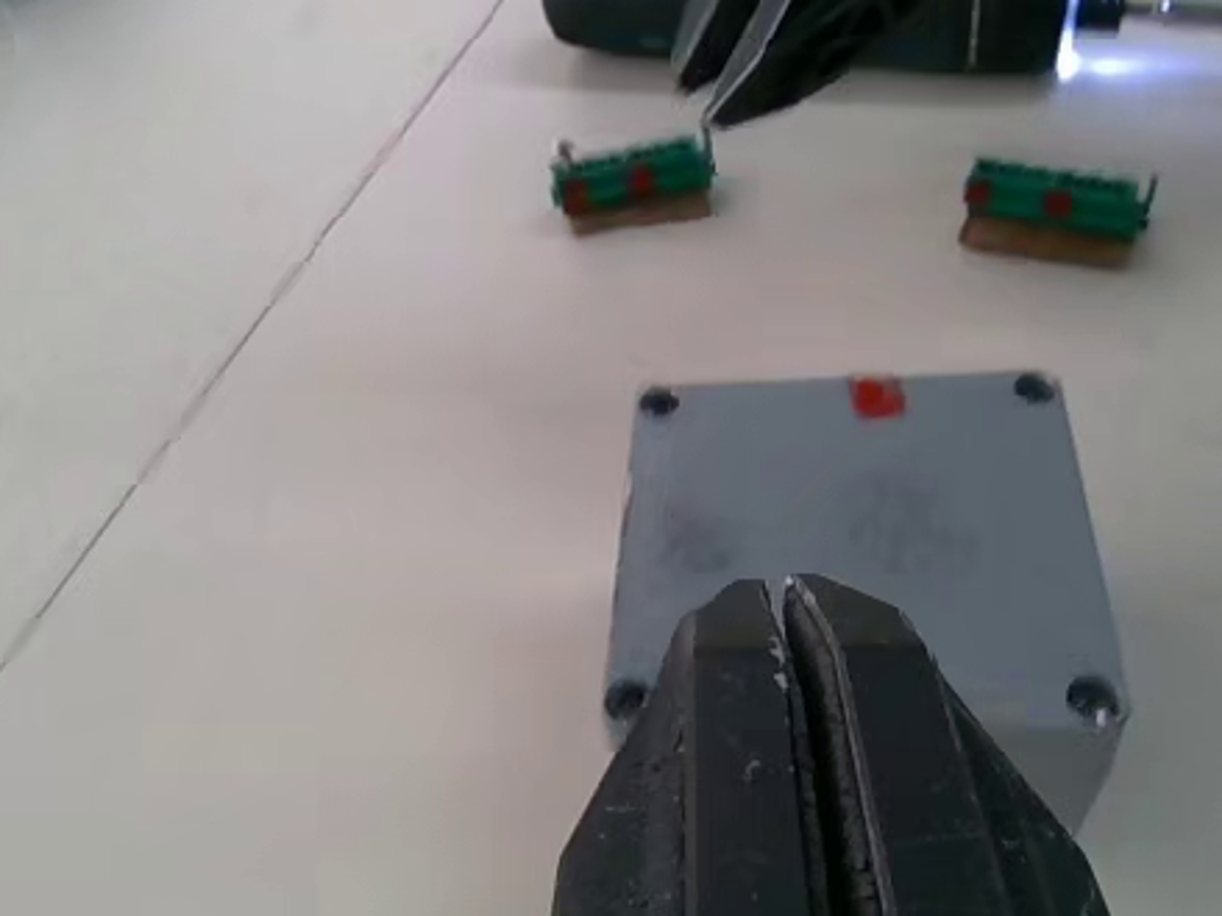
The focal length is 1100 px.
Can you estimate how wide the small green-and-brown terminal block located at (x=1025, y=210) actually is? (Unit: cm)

approx. 2.2 cm

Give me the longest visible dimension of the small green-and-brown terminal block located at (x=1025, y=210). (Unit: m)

approx. 0.045 m

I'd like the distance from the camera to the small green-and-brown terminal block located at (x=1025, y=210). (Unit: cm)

approx. 27.8 cm

